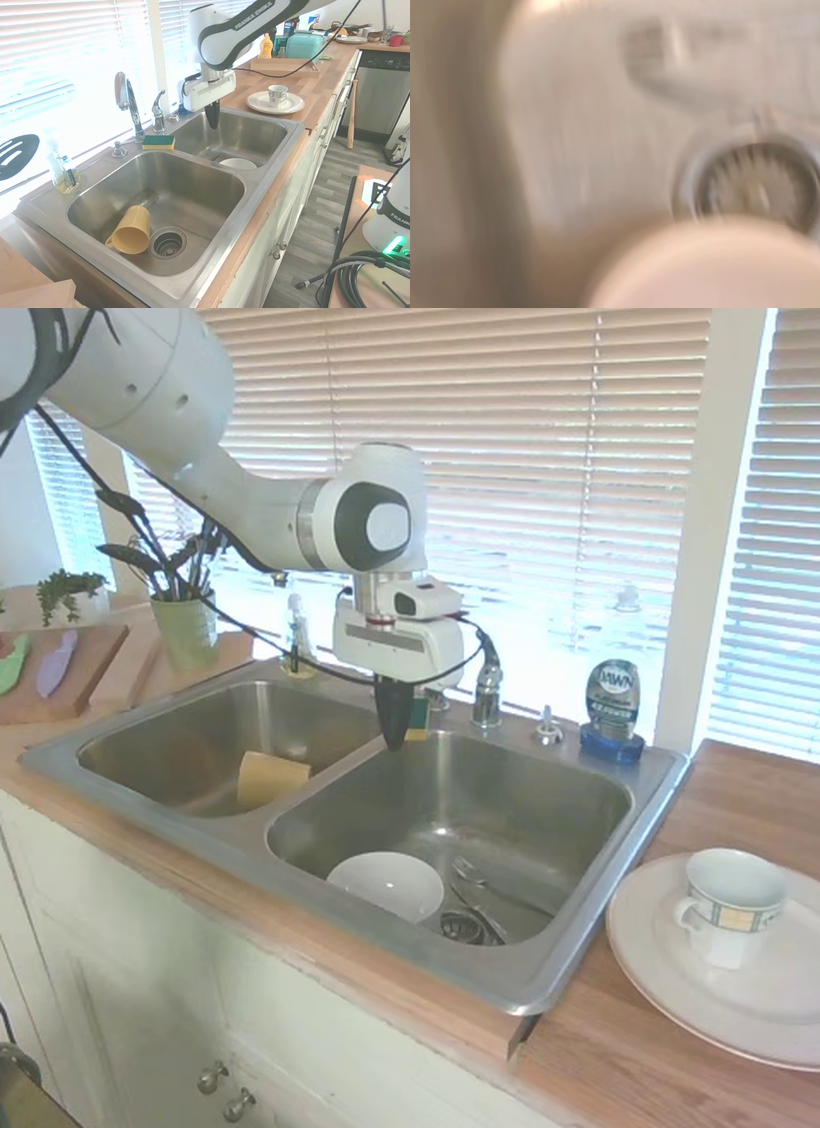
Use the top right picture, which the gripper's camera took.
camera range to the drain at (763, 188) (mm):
419
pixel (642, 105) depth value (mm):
407
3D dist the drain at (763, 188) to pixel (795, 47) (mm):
96
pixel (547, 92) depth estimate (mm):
405
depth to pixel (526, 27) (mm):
407
